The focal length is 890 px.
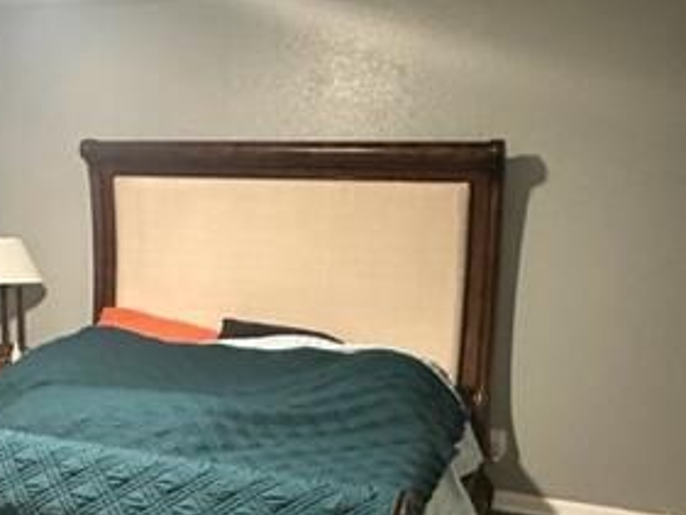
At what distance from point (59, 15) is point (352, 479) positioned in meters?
3.01

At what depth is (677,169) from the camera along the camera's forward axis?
371 cm

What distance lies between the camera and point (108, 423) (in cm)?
273

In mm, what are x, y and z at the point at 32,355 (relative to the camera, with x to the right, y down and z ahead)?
(-1259, 396, 3452)

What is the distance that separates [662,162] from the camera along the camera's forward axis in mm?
3719

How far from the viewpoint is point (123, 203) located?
13.9 ft

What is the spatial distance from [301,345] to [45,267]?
162 cm

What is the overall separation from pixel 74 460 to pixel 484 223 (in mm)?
2162

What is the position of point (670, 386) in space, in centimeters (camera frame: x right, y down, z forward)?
(128, 52, 378)

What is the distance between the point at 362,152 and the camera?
3.90m

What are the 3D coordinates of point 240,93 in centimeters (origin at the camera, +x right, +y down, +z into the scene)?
(-48, -75, 413)

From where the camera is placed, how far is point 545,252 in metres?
3.87

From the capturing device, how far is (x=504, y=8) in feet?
12.6

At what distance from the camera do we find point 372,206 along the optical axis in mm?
3896

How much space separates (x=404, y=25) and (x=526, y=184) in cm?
85

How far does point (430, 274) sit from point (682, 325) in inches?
38.5

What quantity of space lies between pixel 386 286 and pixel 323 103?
87 cm

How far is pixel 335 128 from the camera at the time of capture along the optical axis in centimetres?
402
